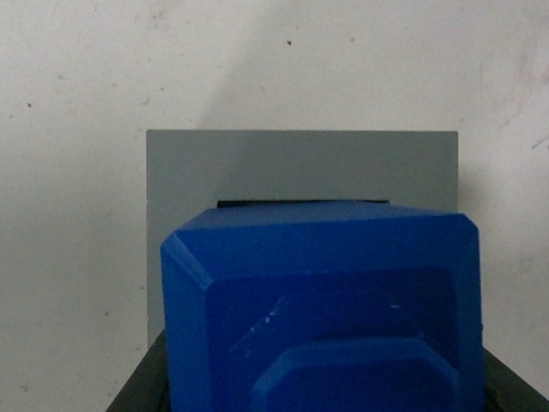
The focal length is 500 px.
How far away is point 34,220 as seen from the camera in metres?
0.208

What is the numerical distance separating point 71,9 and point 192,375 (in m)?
0.195

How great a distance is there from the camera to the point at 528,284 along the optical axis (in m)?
0.233

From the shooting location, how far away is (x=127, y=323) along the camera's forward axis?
0.698 ft

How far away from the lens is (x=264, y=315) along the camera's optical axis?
0.064 meters

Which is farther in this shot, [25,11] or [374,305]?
[25,11]

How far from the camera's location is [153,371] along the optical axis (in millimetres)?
77

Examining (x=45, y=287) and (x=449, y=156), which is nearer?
(x=449, y=156)

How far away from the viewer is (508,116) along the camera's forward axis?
230 mm

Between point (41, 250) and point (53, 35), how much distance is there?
93mm

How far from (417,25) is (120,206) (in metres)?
0.155

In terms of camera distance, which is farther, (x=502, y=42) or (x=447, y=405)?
(x=502, y=42)

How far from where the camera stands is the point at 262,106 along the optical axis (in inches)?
8.62

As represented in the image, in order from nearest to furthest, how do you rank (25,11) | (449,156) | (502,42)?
(449,156)
(25,11)
(502,42)

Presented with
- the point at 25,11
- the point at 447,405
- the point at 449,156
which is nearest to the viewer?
the point at 447,405

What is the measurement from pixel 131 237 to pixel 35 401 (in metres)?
0.084

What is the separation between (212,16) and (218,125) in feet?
0.159

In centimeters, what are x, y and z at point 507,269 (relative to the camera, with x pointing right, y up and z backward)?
(10.7, -2.9, -23.2)

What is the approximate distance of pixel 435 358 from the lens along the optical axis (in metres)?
0.063

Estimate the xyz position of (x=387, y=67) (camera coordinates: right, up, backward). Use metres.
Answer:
(0.050, 0.062, -0.224)

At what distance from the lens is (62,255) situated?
20.9 centimetres

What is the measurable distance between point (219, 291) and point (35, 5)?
0.199 meters

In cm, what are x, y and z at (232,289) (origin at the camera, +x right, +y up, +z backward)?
(-0.6, -1.1, -6.4)
